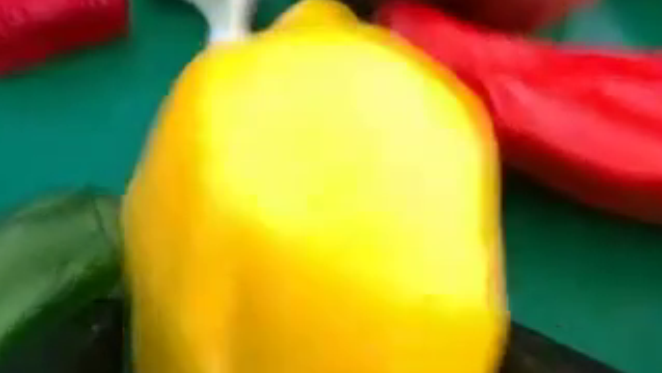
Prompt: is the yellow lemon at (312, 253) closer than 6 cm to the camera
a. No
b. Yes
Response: a

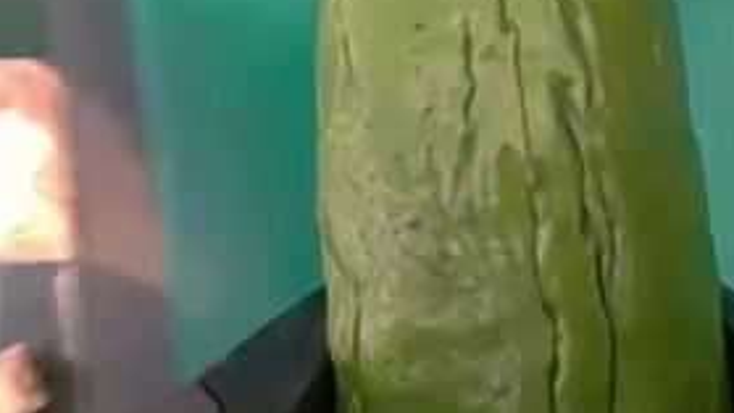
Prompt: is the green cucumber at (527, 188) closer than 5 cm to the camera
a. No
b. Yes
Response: a

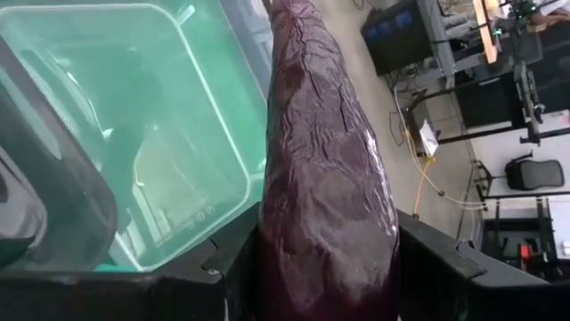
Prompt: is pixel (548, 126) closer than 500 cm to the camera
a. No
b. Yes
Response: b

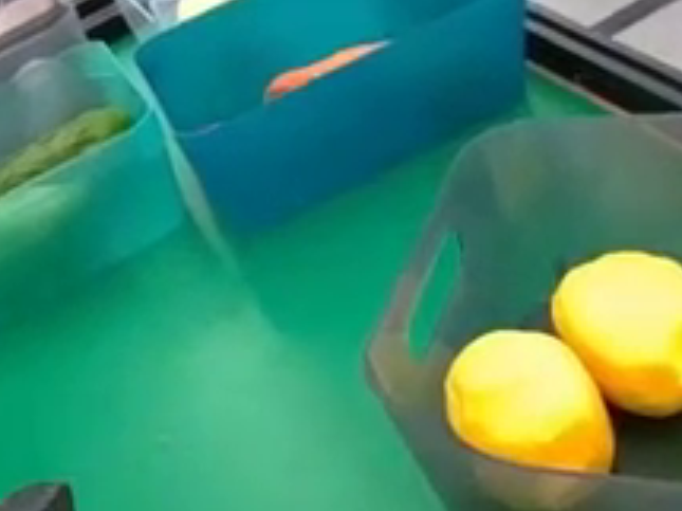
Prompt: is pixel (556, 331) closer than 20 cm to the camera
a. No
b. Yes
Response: a

